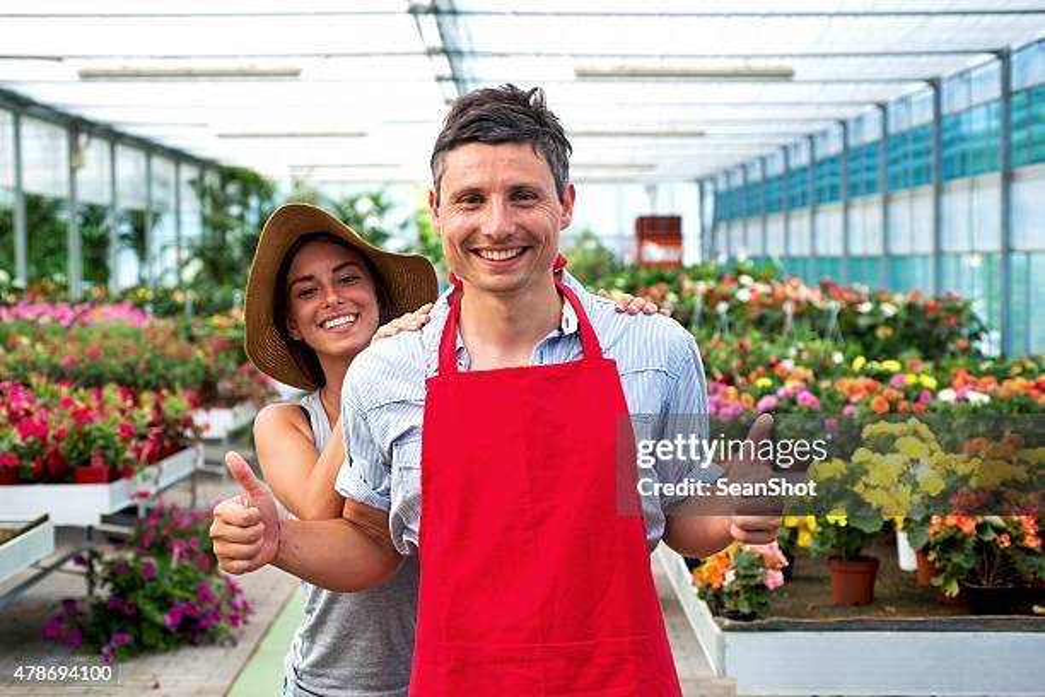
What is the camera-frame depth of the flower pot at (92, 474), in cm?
521.1
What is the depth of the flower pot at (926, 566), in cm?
426.8
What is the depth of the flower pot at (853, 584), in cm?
416.4
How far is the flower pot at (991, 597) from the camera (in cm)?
392.6
